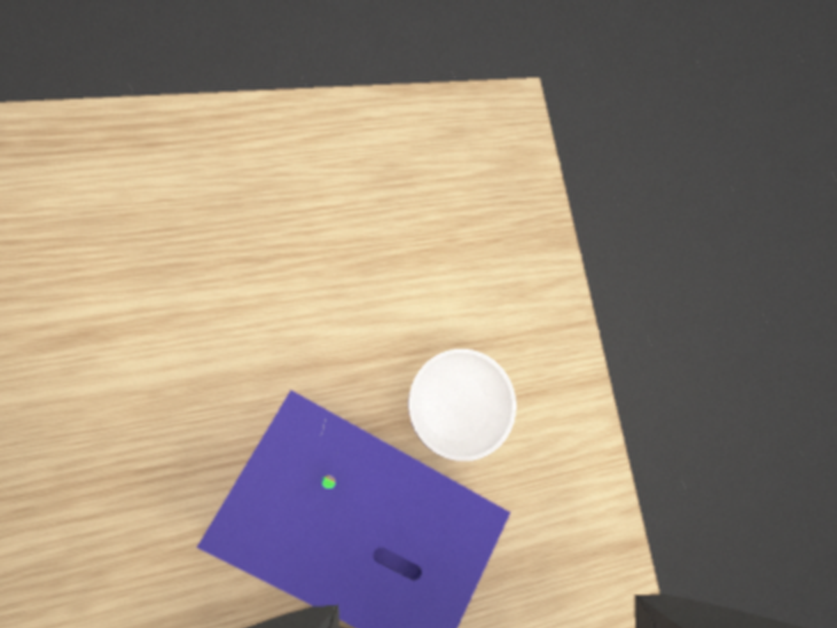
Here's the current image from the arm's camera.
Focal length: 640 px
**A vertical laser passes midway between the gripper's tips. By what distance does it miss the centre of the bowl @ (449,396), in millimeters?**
114

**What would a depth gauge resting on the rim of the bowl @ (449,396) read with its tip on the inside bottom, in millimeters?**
22

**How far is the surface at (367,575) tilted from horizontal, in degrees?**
0

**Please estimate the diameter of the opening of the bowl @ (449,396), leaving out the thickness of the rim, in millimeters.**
76

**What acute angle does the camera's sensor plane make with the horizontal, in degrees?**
18

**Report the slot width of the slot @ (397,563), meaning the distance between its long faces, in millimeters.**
10

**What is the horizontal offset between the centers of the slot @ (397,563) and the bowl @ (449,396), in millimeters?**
117

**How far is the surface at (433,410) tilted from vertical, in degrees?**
89

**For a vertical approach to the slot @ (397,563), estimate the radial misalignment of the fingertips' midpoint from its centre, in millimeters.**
37

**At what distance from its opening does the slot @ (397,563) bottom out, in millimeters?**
11

